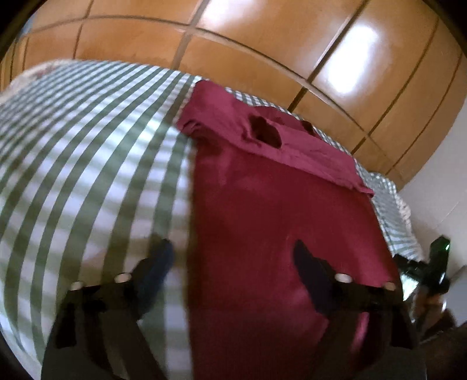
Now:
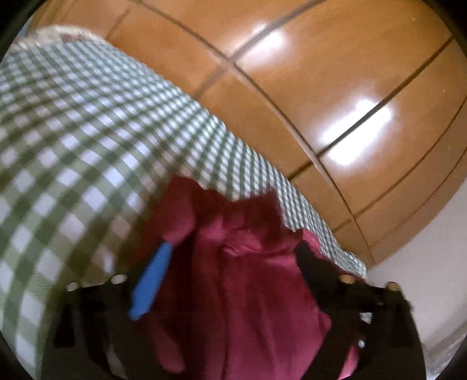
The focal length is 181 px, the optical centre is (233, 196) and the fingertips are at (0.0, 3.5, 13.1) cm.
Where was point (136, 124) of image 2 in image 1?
[118, 108]
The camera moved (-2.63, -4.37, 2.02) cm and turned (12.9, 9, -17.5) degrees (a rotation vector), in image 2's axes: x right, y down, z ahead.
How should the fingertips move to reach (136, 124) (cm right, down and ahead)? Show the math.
Match in image 1: (118, 108)
Lens distortion: too large to triangulate
Estimated depth: about 18.6 cm
Right of the camera: about -11.9 cm
Down from the camera: about -8.9 cm
Offset = (right, down, depth) - fingertips = (-11.9, -8.9, 18.6) - (0.0, 3.5, 13.1) = (-11.9, -12.4, 5.5) cm
If I closed now, would that point be between the fingertips? no
